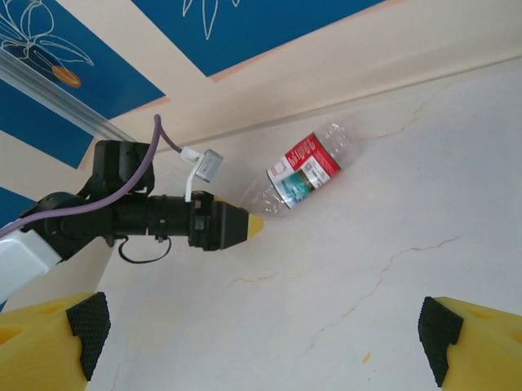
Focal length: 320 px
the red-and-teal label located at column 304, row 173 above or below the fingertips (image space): above
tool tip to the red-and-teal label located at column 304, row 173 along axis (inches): 13.3
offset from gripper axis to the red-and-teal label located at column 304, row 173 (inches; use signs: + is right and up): (+2.2, -3.9)
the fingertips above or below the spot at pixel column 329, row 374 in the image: above
